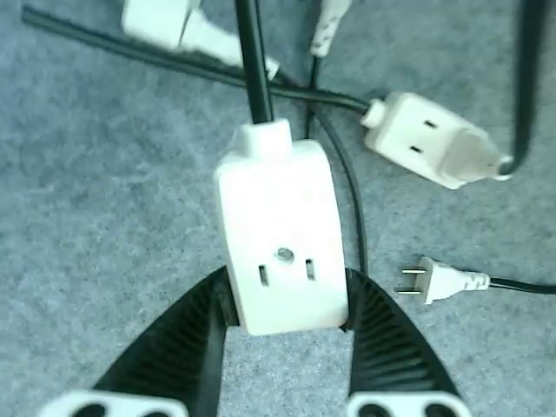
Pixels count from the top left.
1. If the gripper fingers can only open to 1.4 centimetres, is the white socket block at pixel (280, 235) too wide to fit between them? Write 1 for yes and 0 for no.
1
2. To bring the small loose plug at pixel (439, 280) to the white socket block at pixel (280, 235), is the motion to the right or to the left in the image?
left
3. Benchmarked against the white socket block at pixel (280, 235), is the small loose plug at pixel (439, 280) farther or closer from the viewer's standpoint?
farther
